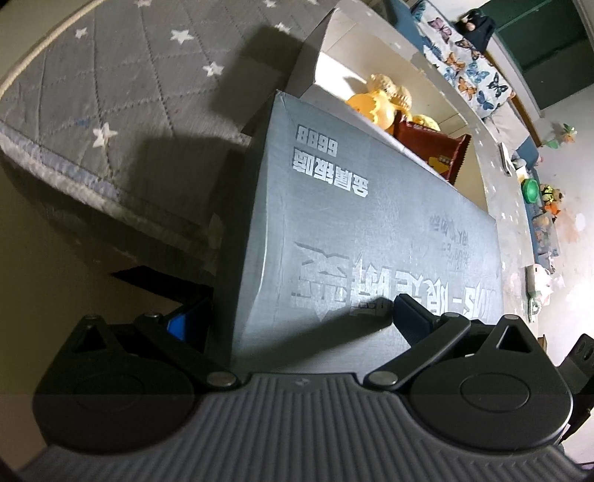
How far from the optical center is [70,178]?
0.454 ft

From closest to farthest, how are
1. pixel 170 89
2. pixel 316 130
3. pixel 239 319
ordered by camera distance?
pixel 239 319 < pixel 316 130 < pixel 170 89

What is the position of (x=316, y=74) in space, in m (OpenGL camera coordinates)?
(0.011, 0.120, -0.184)

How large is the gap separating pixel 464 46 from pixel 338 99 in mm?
2171

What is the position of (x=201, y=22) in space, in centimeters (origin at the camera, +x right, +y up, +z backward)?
(-11.3, 23.9, -23.2)

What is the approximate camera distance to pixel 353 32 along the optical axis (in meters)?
0.283

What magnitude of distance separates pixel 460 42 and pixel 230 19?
2.078 meters

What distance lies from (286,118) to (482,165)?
64.3 centimetres

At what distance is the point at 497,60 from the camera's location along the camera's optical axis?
76.87 inches

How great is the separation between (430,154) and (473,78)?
2.200m

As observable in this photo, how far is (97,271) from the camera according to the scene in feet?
0.460

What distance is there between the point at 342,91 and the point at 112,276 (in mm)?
315

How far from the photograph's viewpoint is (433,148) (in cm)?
26.6

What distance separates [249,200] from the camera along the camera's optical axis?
11.7 cm

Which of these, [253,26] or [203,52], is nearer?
[203,52]

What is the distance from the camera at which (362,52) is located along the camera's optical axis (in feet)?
1.015

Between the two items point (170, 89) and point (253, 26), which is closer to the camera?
point (170, 89)

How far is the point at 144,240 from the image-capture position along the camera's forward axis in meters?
0.162

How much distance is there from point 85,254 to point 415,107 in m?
0.447

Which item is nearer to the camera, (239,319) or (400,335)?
(239,319)

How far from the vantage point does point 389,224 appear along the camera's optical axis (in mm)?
148

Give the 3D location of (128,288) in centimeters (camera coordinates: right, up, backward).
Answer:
(-11.0, -3.5, -14.9)

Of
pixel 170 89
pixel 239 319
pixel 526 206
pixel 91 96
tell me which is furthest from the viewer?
pixel 526 206
